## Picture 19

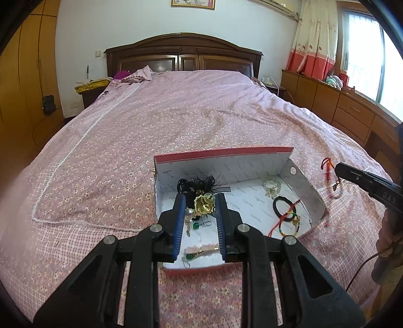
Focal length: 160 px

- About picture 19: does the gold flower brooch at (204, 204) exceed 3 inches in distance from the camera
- yes
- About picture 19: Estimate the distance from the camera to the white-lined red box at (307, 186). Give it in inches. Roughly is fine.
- 10 inches
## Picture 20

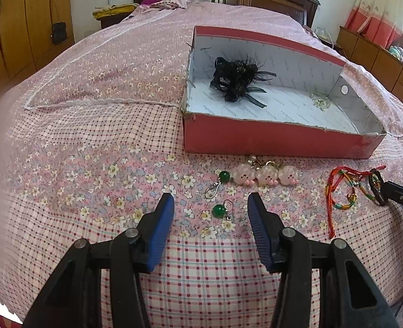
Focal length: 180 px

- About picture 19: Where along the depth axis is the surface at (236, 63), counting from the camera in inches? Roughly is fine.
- 66 inches
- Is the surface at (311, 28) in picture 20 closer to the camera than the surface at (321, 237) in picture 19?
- no
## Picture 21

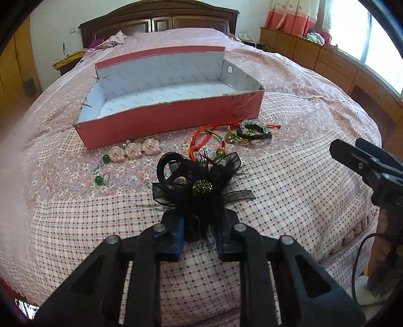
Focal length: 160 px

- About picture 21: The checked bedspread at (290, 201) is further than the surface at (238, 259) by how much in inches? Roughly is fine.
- 3 inches
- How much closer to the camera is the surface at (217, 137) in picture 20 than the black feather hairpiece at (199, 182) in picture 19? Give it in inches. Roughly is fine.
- 4 inches
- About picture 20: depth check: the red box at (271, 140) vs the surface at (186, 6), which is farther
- the surface at (186, 6)
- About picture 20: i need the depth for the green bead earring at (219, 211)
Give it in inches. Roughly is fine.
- 5 inches
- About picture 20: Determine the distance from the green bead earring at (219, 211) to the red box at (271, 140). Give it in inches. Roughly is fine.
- 3 inches
